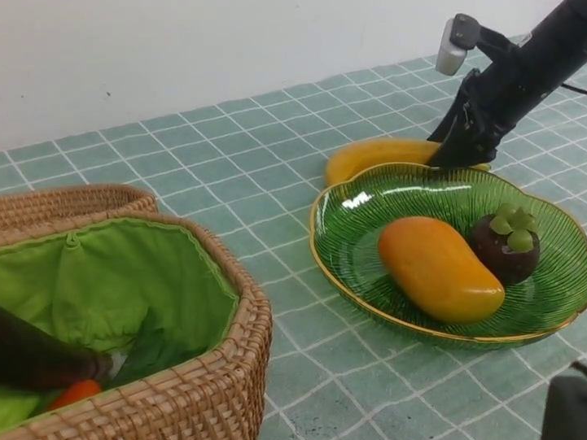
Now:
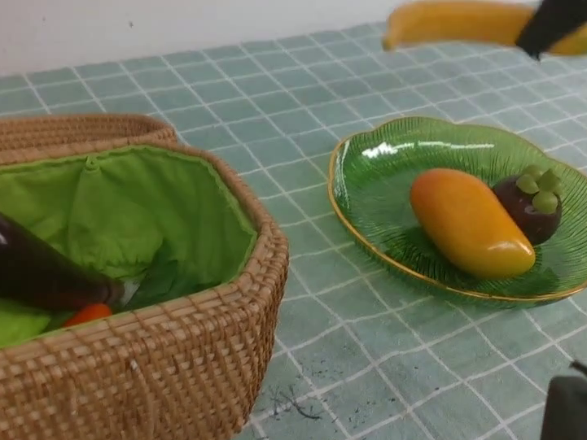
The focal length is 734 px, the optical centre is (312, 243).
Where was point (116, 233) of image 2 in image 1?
[101, 306]
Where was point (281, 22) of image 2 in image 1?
[255, 80]
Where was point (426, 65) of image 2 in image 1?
[400, 111]
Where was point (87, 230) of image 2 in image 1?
[72, 305]
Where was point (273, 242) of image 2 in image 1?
[255, 305]
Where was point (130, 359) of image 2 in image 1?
[117, 438]
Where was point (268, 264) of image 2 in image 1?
[251, 328]
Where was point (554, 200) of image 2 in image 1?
[529, 238]
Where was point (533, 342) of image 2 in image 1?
[525, 381]
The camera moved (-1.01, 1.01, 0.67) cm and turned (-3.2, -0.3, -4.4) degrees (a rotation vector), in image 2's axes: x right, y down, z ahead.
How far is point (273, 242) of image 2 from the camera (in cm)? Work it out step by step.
In image 1: (255, 305)
Lens distortion: small
With the camera's turn undone = (255, 305) rotated by (3.2, 0.3, 4.4) degrees = (256, 260)
Shift in y = 260 - 242 = 18 px
Pixels from centre = 260 - 243 = 17 px
Depth = (focal length · move down - pixels from centre · move ahead) / shift = (734 · 1.01 - 17 · 0.67) / 18 = (741.34 - 11.39) / 18 = 729.95 / 18 = 40.6 cm
